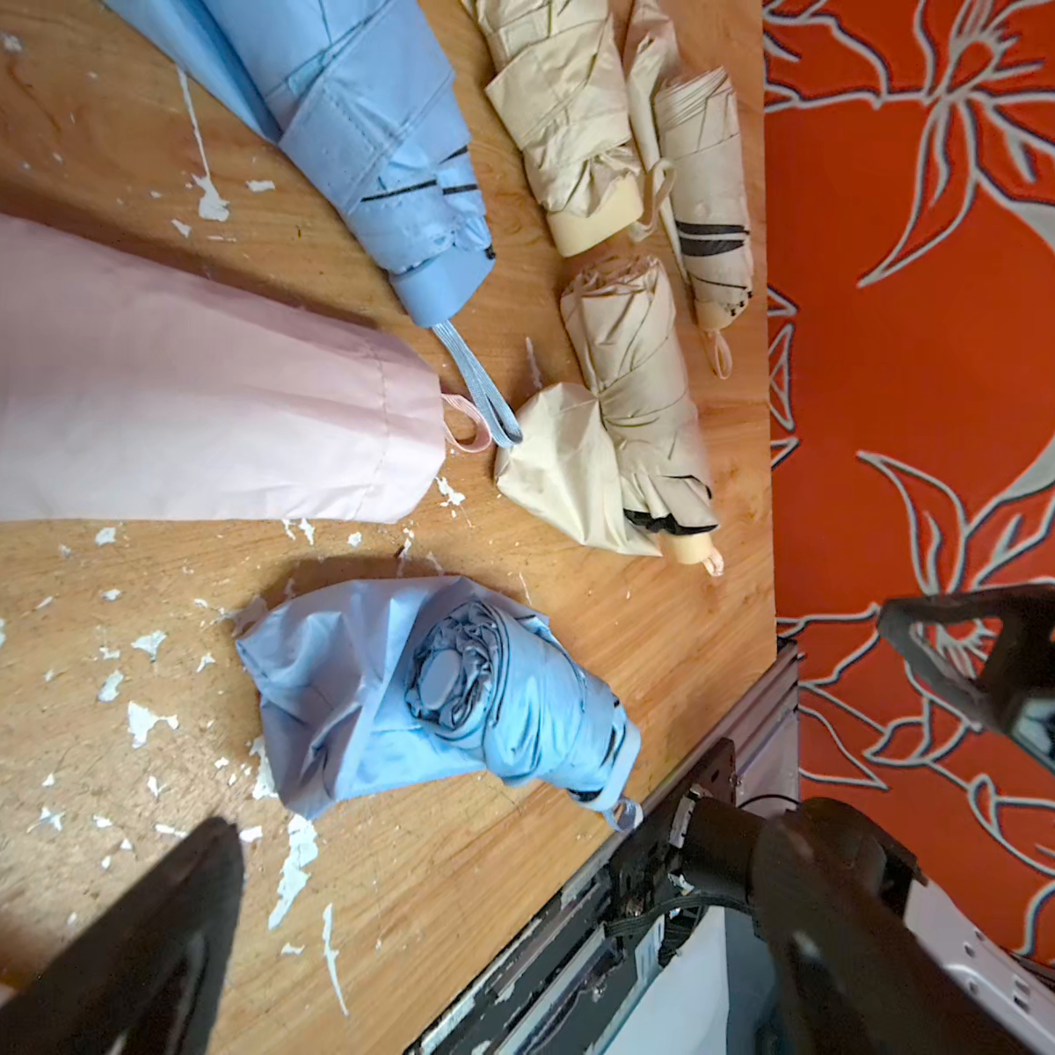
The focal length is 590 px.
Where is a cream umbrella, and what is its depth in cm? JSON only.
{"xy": [559, 85], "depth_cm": 27.6}
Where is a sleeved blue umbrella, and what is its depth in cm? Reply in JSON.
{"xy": [337, 75], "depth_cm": 18.8}
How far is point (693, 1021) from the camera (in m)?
0.51
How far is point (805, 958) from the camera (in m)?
0.08
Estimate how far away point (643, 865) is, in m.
0.43
